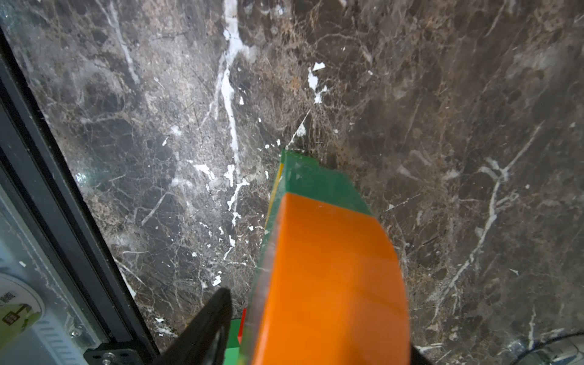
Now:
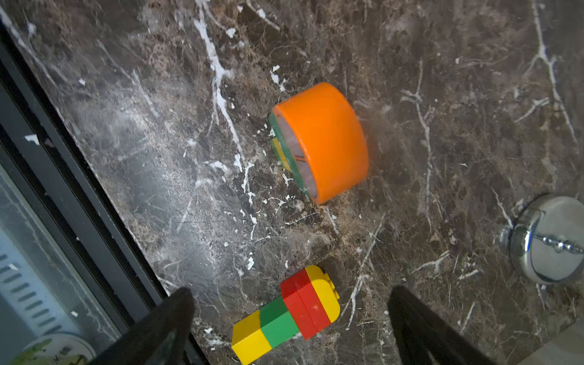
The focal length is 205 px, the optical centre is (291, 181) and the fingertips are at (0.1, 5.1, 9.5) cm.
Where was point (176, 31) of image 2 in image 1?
out of view
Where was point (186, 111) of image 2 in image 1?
[177, 87]
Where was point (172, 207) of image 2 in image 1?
[139, 197]
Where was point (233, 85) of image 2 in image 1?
[249, 72]
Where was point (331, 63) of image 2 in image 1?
[404, 86]
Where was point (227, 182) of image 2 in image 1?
[210, 192]
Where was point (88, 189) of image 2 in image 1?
[42, 145]
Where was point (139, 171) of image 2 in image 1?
[105, 143]
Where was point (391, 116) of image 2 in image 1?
[453, 186]
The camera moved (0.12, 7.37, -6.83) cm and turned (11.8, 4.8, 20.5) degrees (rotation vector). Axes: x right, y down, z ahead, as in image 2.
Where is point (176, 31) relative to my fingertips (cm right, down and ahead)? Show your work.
In image 1: out of view, so can't triangulate
Depth by eye ≈ 21.2 cm
Right of the camera ≈ -11.9 cm
Down from the camera ≈ -14.5 cm
From the fingertips = (right, down, depth) - fingertips = (-11.9, -14.5, 21.2) - (0.1, 5.1, 9.5) = (-12.0, -19.6, 11.7) cm
Between the fingers? no
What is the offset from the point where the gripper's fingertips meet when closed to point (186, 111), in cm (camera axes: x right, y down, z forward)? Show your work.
In image 1: (177, 87)
Lens distortion: small
Corrected for the turn = (177, 87) rotated by (-11.8, -4.8, -20.5) degrees = (141, 178)
Disparity in y = 178 - 111 = 67 px
Pixels from centre = 178 - 181 = -3 px
Depth = (focal length · move down - pixels from centre · move ahead) / disparity = (205 · 7.37 - (-3) · (-6.83)) / 67 = (1510.85 - 20.49) / 67 = 1490.36 / 67 = 22.2 cm
Right of the camera ≈ -11.4 cm
Down from the camera ≈ -7.1 cm
From the fingertips = (right, down, depth) - fingertips = (-11.4, -7.1, 22.2) - (0.1, 5.1, 9.5) = (-11.5, -12.2, 12.7) cm
Between the fingers? no
